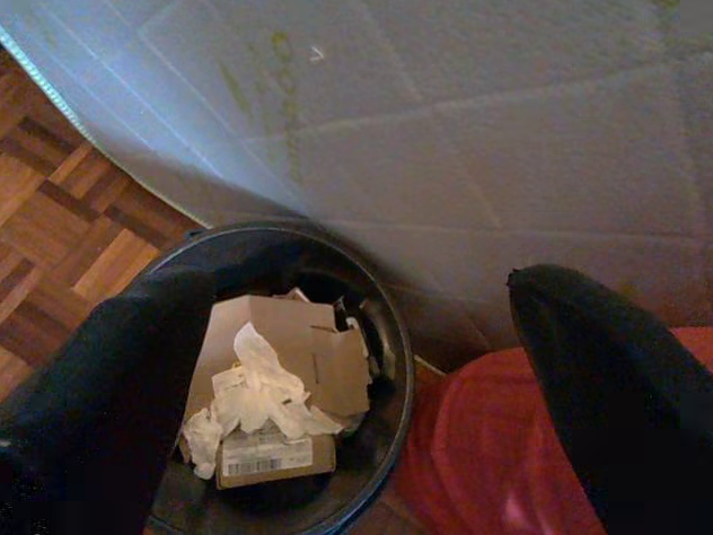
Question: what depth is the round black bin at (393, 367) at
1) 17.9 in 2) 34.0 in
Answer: 1)

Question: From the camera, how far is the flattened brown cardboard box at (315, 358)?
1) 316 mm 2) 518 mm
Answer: 2)

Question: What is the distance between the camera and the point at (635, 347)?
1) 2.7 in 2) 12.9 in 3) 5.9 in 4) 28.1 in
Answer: 1)

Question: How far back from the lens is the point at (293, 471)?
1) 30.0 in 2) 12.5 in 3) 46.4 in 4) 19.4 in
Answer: 4)

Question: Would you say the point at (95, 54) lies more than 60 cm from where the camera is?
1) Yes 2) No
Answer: 2)

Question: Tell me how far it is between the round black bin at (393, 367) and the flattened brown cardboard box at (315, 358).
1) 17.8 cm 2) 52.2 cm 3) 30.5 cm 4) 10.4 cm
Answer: 4)

